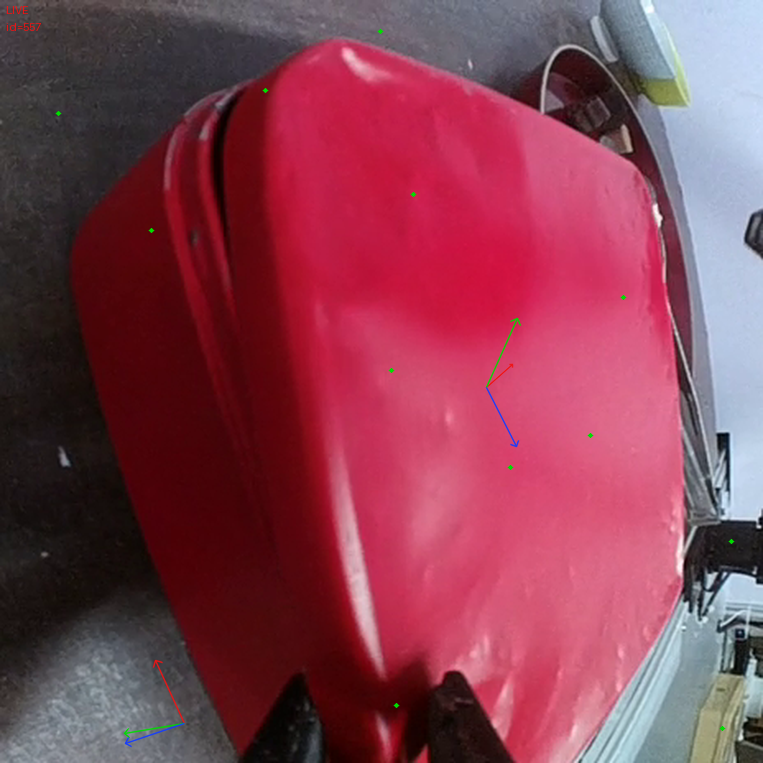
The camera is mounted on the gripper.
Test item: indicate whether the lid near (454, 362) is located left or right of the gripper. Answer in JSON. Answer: {"result": "right"}
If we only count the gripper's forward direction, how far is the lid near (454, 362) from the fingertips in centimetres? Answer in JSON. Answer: {"result_cm": 2.6}
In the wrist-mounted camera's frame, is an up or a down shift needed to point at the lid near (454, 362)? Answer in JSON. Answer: {"result": "up"}
